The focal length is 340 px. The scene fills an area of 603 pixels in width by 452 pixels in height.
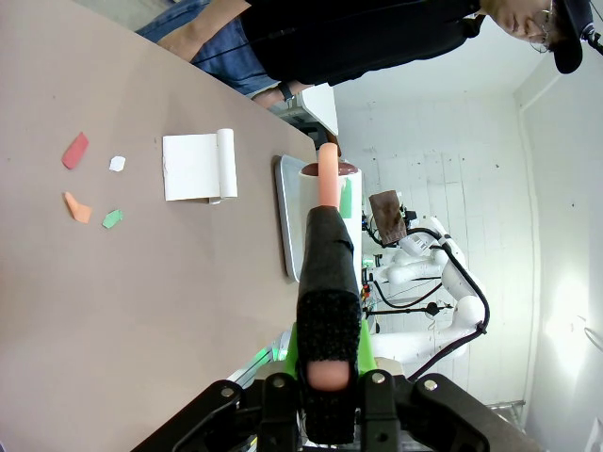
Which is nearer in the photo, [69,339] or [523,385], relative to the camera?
[69,339]

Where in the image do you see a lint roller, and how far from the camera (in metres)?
(325, 245), 0.118 metres

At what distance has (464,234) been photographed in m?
3.506

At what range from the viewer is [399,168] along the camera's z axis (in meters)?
3.730

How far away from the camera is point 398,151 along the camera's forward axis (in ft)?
12.212

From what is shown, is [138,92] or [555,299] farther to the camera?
[555,299]

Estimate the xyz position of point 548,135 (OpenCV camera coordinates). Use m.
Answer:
(2.318, -1.057, 2.601)

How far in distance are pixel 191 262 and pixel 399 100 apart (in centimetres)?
373.5

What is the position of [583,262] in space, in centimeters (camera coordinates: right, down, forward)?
(236.2, 15.1, 225.4)

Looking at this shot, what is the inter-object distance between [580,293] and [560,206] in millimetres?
846

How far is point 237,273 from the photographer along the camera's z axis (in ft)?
2.241

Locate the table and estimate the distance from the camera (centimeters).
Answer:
(142, 312), 42.6 centimeters

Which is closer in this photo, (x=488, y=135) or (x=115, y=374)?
(x=115, y=374)

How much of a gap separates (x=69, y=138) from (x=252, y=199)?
480mm

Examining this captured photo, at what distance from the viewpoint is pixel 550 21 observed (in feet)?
1.638

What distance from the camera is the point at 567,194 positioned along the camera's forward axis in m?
2.445

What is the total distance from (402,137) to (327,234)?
3914 millimetres

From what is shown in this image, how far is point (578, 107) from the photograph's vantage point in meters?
2.014

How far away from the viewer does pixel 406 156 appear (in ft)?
12.095
